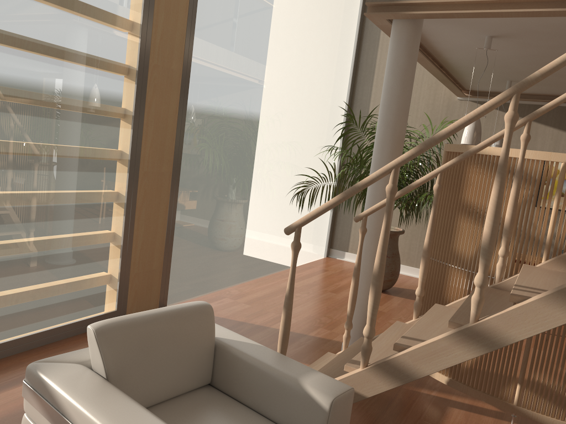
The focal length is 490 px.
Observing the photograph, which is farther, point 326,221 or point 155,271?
point 326,221

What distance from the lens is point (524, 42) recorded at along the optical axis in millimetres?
3641

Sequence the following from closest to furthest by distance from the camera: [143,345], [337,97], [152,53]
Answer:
1. [143,345]
2. [152,53]
3. [337,97]

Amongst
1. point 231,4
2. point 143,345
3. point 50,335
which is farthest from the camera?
point 231,4

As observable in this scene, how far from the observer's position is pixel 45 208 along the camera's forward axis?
3.05 meters

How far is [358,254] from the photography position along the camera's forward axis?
3174 mm

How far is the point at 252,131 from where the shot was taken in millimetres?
4929

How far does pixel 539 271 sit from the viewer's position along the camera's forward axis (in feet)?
8.27

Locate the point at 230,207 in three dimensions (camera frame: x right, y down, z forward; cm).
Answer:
(-52, -5, 481)

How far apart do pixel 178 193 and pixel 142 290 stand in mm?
841

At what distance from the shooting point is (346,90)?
6.76 meters

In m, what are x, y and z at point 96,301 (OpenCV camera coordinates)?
(-1.35, 0.64, 3.53)

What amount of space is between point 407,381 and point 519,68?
11.7 ft

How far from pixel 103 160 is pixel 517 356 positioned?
9.59ft

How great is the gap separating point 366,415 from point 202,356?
124 cm

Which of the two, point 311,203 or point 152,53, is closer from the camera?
point 152,53

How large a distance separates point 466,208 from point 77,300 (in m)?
2.67

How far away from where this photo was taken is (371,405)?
9.77ft

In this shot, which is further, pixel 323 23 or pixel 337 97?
pixel 337 97

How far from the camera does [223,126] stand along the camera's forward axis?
4.49 metres

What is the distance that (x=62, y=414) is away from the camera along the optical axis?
1.63 meters

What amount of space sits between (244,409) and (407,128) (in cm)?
528

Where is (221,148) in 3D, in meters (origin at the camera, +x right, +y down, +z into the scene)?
(-0.57, -0.58, 4.53)
